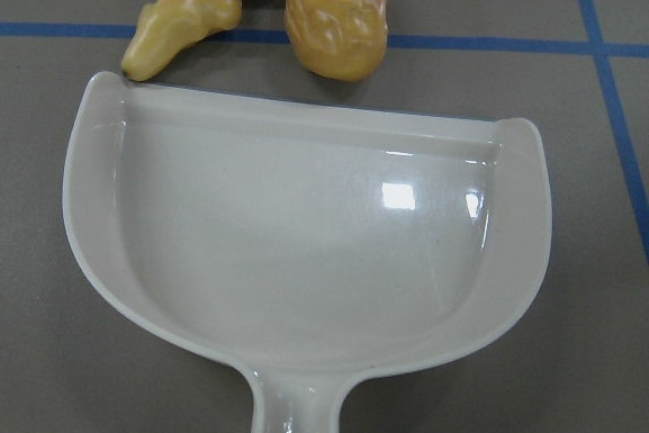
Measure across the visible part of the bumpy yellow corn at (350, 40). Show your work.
Actual size: about 5.2 cm
Opposite edges: (290, 40), (386, 40)
Apparent size = 386 - 290 = 96 px
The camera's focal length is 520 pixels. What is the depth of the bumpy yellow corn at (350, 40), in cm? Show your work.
Distance from the camera = focal length * actual size / apparent size = 520 * 5.2 / 96 = 28.2 cm
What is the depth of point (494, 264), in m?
0.27
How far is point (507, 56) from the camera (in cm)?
32.6
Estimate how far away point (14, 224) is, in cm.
27.2
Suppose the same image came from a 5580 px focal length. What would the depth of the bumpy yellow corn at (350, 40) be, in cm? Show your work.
Distance from the camera = focal length * actual size / apparent size = 5580 * 5.2 / 96 = 302.2 cm
